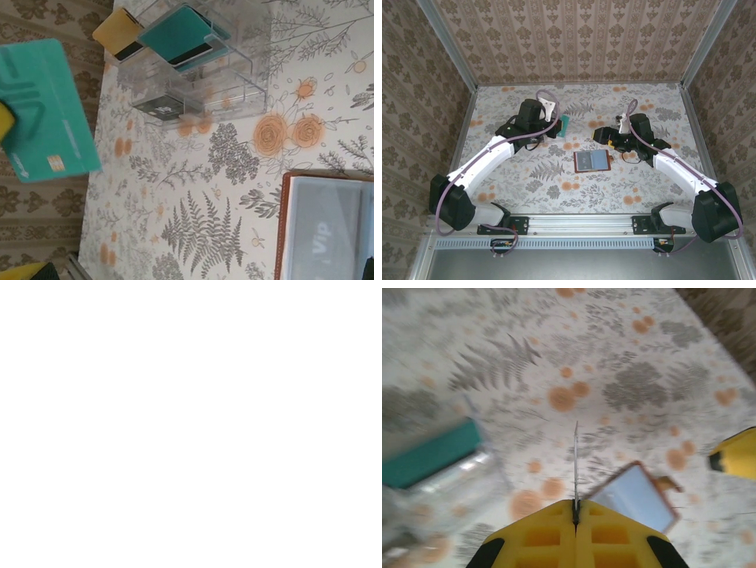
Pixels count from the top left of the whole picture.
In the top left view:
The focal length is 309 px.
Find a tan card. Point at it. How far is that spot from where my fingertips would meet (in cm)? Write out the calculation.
Where the fingertips would meet: at (212, 275), depth ≈ 9.3 cm
Tan card: at (117, 32), depth ≈ 35.3 cm
Forward = object depth - fingertip depth = 35.3 - 9.3 = 26.0 cm
Right of the fingertips ≈ -10.5 cm
Down from the fingertips ≈ -18.0 cm
Straight-line distance = √(forward² + right² + down²) = √(26.0² + (-10.5)² + (-18.0)²) = 33.3 cm
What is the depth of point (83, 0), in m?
0.71
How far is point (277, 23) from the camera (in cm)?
30.4
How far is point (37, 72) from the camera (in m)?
0.17
